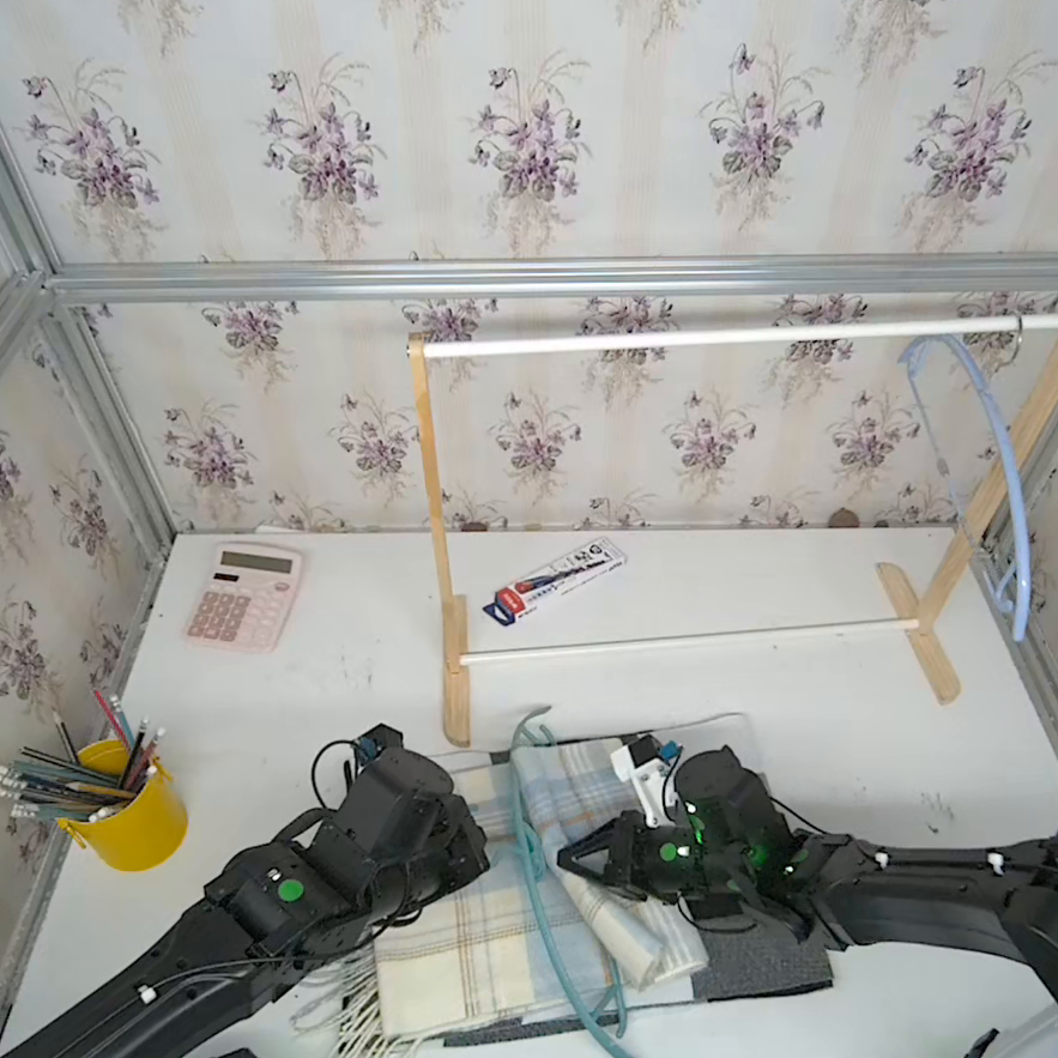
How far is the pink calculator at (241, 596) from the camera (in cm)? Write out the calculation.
Endpoints: (234, 646), (248, 546)
Actual size ≈ 13.5 cm
Apparent size = √((248 - 234)² + (646 - 546)²) = 101 px
Focal length ≈ 880 px
Distance from the camera = focal length × actual size / apparent size = 880 × 13.5 / 101 = 117.6 cm
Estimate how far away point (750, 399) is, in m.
1.132
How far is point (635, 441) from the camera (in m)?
1.172
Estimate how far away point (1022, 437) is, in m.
0.869
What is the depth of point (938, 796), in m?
0.977
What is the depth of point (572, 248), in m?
0.979
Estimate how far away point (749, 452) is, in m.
1.187
